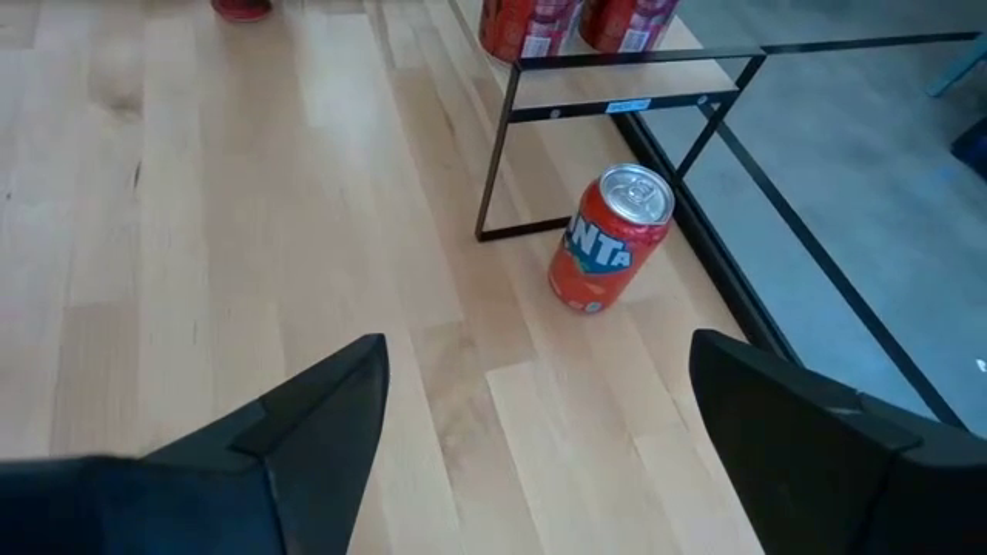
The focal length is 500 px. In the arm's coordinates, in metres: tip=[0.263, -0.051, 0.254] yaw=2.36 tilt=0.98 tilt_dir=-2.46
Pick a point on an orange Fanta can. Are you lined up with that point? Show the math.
Orange Fanta can: at (613, 238)
Spot straight below the gripper: (447, 537)
Offset right in the image: about 0.097 m
Offset up in the image: about 0.172 m
Image right, in the arm's axes = (cos(yaw), sin(yaw)) = (cos(2.36), sin(2.36)) = (-0.710, 0.704)
Image up, in the arm's axes = (-sin(yaw), cos(yaw)) = (-0.704, -0.710)
Move = offset right * image right + offset up * image up = 0.097 * (-0.710, 0.704) + 0.172 * (-0.704, -0.710) = (-0.190, -0.054) m
Target = tip + move = (0.263, -0.051) + (-0.190, -0.054) = (0.073, -0.105) m
Distance to move = sqrt((-0.190)^2 + (-0.054)^2) = 0.198 m
Lined up (within 0.02 m)? 0.198 >= 0.02, so no
